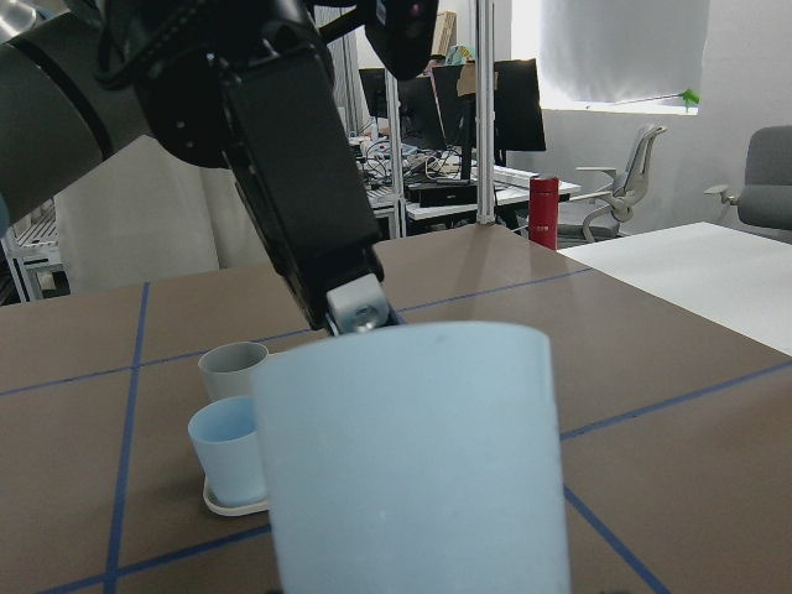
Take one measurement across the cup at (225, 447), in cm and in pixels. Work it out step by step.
Physical size ~ 10.0 cm
Edges: (218, 401), (235, 507)
Apparent size = sqrt((235 - 218)**2 + (507 - 401)**2) = 107 px
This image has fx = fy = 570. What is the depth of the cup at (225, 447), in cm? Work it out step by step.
Distance = focal length * physical size / apparent size = 570 * 10.0 / 107 = 53.3 cm
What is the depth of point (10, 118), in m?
0.297
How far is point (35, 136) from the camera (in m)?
0.305
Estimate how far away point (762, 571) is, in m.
0.437
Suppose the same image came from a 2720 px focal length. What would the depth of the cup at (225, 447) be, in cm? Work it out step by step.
Distance = focal length * physical size / apparent size = 2720 * 10.0 / 107 = 254.2 cm
